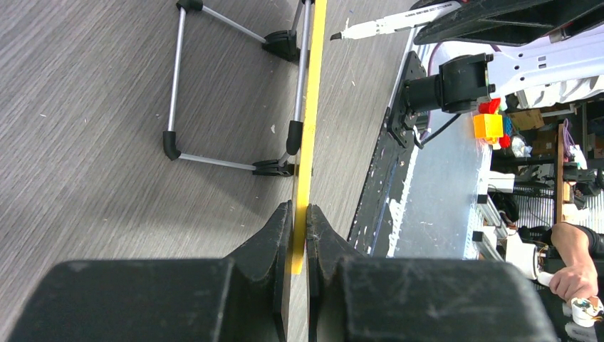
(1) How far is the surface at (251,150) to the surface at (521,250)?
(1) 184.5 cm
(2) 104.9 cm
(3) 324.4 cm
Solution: 2
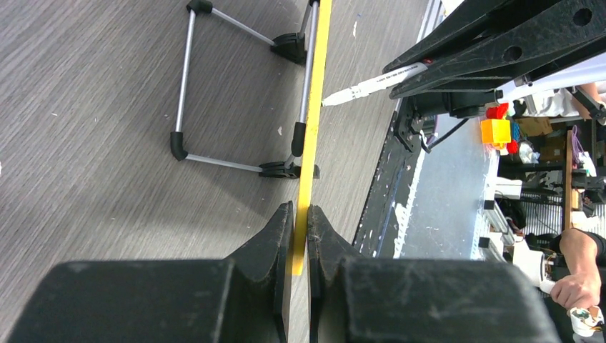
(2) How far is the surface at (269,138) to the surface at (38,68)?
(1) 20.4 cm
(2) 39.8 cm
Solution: 1
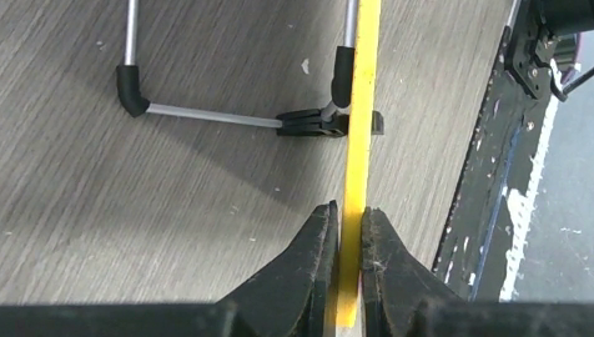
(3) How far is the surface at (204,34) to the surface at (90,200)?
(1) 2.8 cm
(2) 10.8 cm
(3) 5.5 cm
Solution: 2
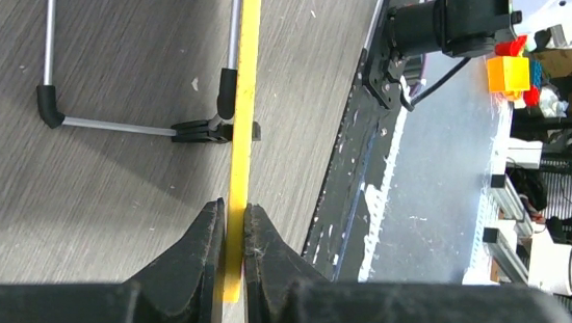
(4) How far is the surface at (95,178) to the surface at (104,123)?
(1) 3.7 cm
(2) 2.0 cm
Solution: 1
